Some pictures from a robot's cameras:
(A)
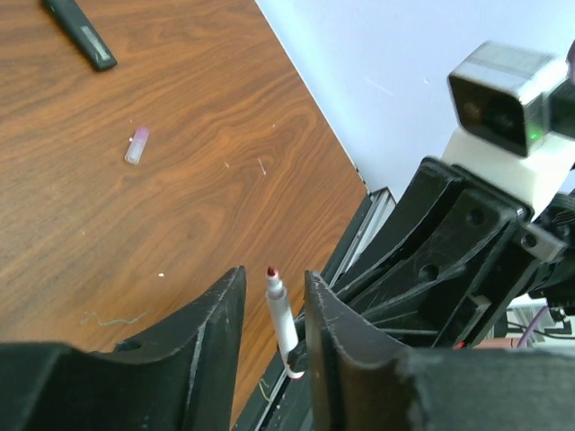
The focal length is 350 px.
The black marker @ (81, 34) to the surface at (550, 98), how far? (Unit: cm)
38.2 centimeters

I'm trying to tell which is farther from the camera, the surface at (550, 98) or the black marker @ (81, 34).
The black marker @ (81, 34)

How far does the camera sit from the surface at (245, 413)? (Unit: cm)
36.3 centimeters

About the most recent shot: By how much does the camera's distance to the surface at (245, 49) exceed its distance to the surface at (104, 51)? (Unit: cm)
18.8 centimeters

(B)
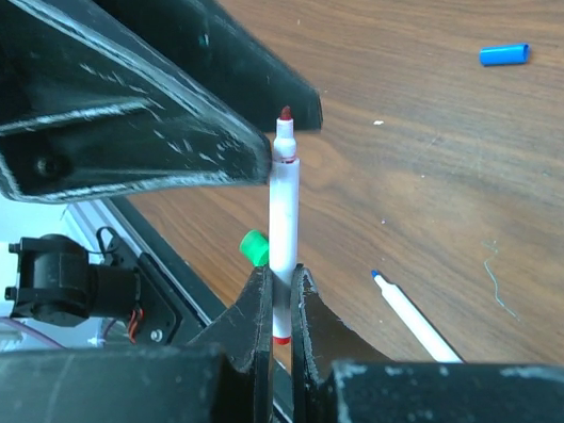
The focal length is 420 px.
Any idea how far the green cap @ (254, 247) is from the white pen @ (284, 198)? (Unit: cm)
29.3 centimeters

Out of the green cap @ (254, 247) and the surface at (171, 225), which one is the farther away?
The surface at (171, 225)

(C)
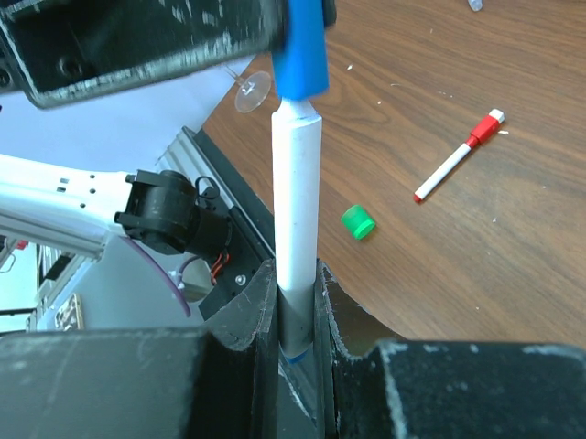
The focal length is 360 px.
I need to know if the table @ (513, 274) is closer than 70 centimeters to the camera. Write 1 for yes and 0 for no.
1

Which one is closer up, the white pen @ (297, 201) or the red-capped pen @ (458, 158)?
The white pen

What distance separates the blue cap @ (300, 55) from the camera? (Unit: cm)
7.6 centimeters

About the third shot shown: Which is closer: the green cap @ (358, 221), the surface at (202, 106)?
The green cap @ (358, 221)

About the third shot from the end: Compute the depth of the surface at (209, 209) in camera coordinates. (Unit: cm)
40.1 centimeters

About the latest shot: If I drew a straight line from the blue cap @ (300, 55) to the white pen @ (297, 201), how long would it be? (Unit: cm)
3.6 centimeters

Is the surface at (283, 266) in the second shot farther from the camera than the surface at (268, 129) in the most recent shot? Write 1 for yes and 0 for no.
0

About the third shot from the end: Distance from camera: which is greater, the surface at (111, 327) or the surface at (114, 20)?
The surface at (114, 20)

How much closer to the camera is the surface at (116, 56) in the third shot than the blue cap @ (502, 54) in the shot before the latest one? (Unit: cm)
20.2 centimeters

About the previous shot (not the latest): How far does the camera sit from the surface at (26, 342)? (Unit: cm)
72.8 centimeters

